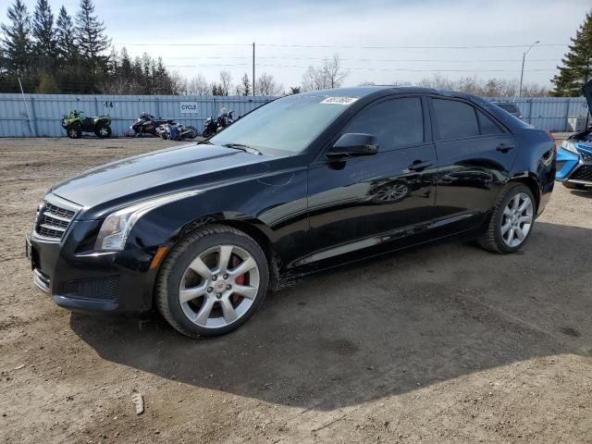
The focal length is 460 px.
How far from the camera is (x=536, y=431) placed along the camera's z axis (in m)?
2.21

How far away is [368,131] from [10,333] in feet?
9.64

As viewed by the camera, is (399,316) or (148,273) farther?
(399,316)

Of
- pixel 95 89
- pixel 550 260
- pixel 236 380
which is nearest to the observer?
pixel 236 380

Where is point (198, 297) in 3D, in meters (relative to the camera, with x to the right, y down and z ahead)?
(-0.63, 0.49, 2.99)

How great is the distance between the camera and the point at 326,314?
3.42 metres

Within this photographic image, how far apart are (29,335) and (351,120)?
2.73 meters

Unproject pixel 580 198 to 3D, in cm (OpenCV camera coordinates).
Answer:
(474, -39, 773)

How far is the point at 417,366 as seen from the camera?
9.05ft

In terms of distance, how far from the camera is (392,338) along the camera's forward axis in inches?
122

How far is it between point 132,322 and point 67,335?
411 mm

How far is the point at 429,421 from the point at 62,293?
2.19m

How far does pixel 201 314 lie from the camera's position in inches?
116

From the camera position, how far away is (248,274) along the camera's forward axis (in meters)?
3.15

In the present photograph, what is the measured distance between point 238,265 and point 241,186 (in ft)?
1.71

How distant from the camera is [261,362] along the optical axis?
2.80 metres

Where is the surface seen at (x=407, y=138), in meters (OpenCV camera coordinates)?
(0.93, -0.70, 3.87)

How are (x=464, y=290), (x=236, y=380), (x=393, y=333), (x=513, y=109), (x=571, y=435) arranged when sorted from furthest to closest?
(x=513, y=109) > (x=464, y=290) > (x=393, y=333) > (x=236, y=380) > (x=571, y=435)

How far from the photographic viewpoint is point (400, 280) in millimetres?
4055

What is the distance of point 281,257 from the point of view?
10.7ft

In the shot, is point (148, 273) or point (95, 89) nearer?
point (148, 273)

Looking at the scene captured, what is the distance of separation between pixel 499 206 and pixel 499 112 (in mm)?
953

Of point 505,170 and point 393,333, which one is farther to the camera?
point 505,170
